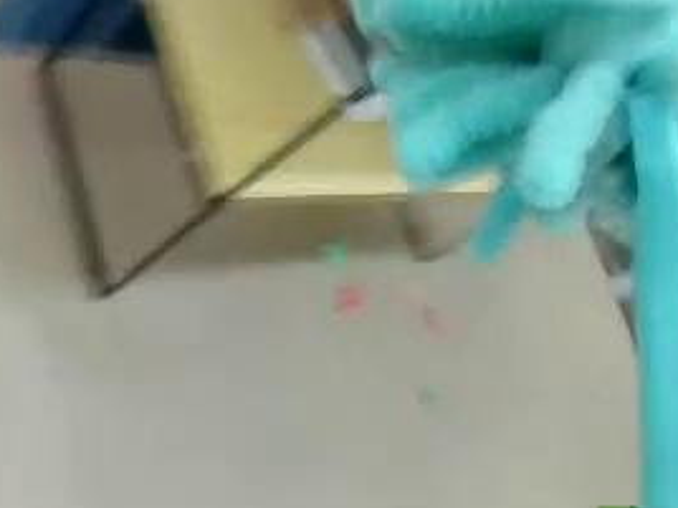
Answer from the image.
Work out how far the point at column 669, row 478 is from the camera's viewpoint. 11.9 cm
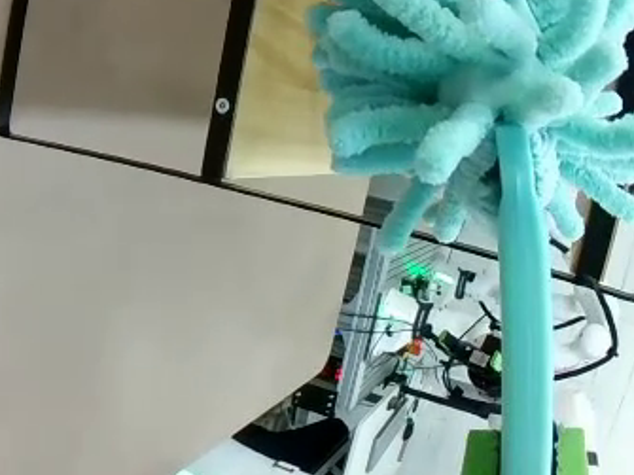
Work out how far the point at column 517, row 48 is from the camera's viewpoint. 13.6 cm
